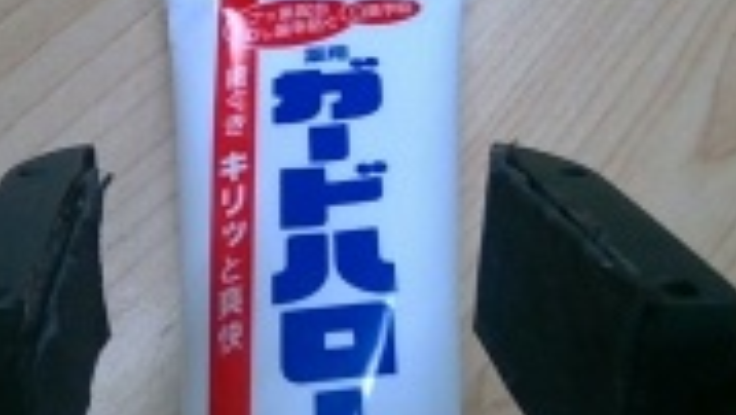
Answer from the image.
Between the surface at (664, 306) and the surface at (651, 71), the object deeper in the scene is the surface at (651, 71).
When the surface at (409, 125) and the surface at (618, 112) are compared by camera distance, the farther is the surface at (618, 112).
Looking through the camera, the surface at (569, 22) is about 199 millimetres away.
